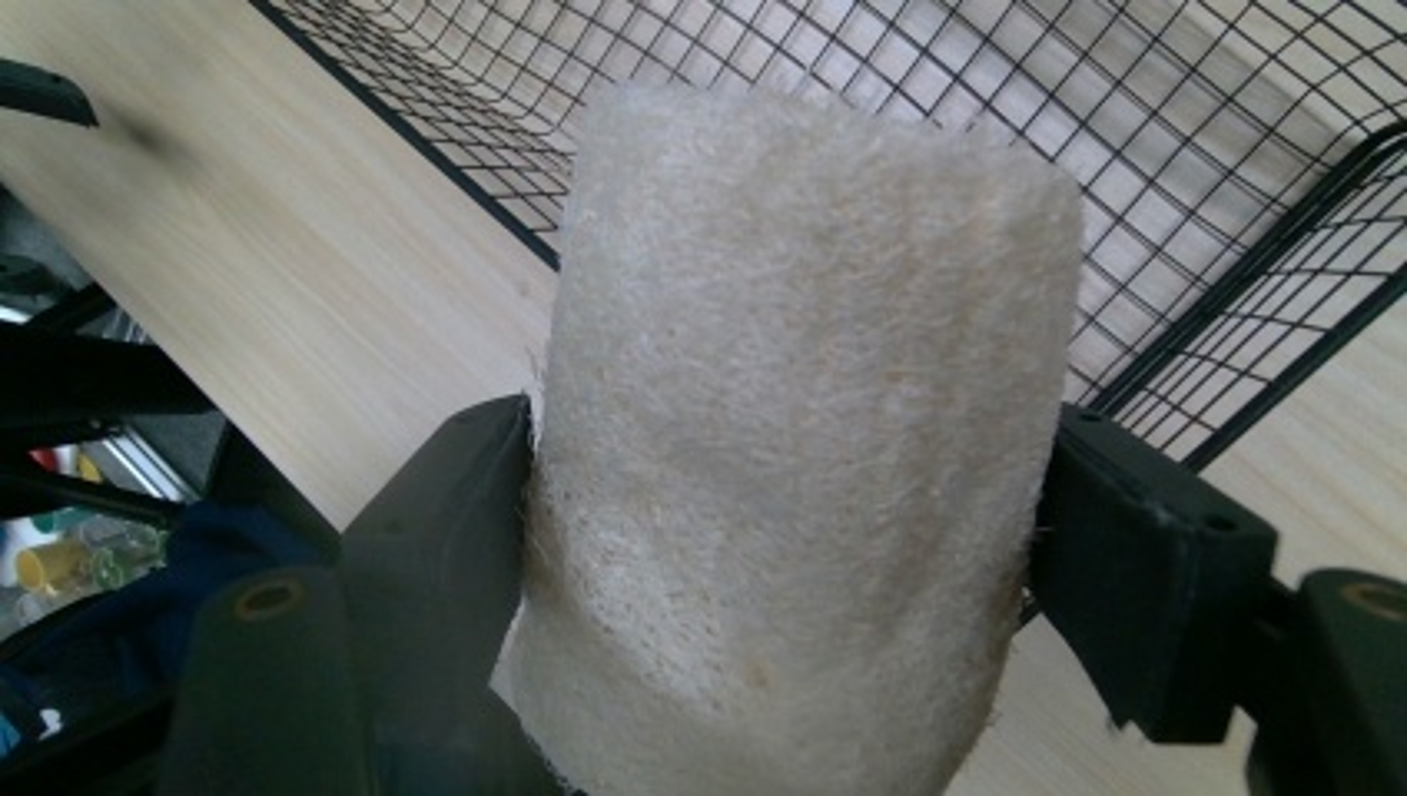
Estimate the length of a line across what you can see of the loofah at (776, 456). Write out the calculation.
Physical span ≈ 5.5 cm
Edge pixels: (541, 421), (1036, 496)
Span in pixels = √((1036 - 541)² + (496 - 421)²) = 501 px
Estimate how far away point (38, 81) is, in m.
0.291
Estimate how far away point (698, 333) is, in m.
0.066
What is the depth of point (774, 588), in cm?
7.0
